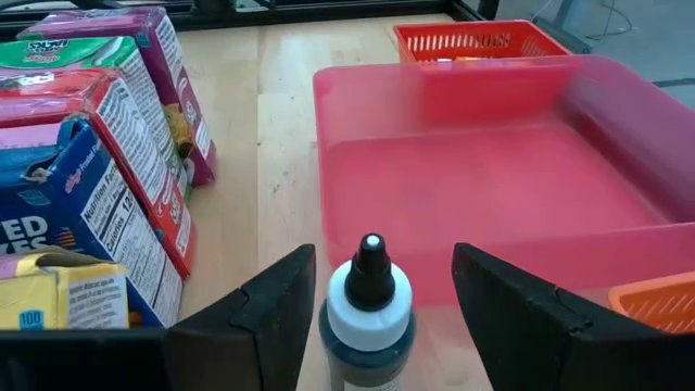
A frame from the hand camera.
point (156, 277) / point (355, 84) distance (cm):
20
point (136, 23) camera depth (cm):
20
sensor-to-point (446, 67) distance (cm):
29
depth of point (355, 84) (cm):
28
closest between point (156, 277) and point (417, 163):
point (156, 277)
